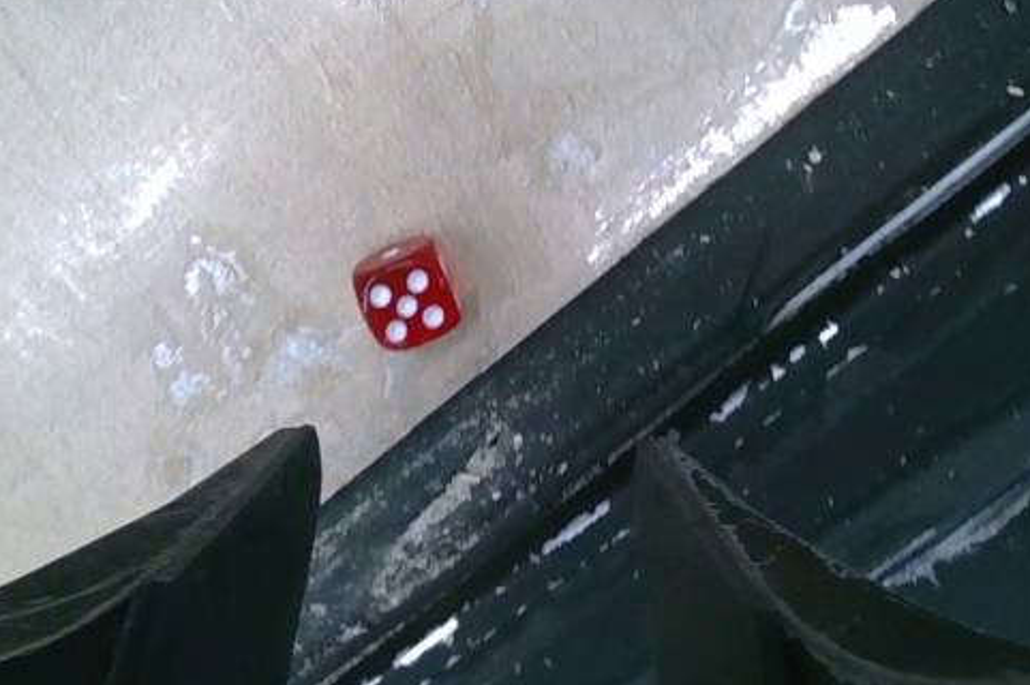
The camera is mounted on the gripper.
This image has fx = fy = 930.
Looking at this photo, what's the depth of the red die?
0.175 meters
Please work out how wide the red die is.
0.018 meters
